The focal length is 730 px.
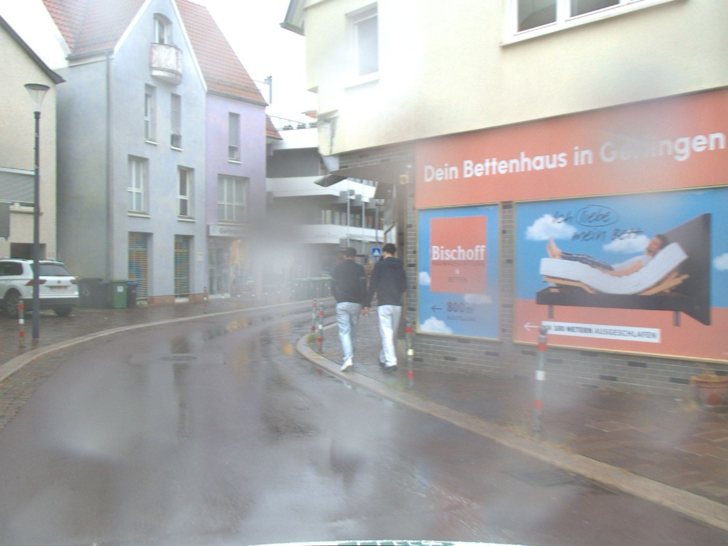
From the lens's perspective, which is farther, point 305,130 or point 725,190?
point 305,130

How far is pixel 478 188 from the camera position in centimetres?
1040

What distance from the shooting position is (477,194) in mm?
10468

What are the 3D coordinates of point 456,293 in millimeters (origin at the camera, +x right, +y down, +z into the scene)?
(1356, 291, 10801)

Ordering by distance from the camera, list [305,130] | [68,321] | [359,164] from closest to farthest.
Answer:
1. [359,164]
2. [68,321]
3. [305,130]

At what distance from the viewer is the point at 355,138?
12165 mm

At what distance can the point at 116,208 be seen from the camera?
27591mm

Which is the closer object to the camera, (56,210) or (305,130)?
(56,210)

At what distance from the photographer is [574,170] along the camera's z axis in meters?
9.28

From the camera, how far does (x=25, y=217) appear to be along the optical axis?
2681 cm

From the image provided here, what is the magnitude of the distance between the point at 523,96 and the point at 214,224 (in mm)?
25799

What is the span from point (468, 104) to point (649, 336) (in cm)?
393

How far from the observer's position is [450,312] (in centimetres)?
1097

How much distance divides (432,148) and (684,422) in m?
5.57

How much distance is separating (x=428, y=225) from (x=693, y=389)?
174 inches

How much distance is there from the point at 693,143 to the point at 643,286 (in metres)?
1.66

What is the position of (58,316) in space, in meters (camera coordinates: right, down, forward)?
(-8.93, 1.21, 21.38)

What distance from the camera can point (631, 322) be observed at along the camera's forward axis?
884 centimetres

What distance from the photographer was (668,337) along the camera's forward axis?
8.51 meters

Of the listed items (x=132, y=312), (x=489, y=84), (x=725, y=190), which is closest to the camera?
(x=725, y=190)

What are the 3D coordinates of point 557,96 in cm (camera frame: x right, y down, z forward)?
(246, -214, 935)

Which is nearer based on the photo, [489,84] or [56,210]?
[489,84]

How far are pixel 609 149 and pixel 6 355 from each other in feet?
32.6
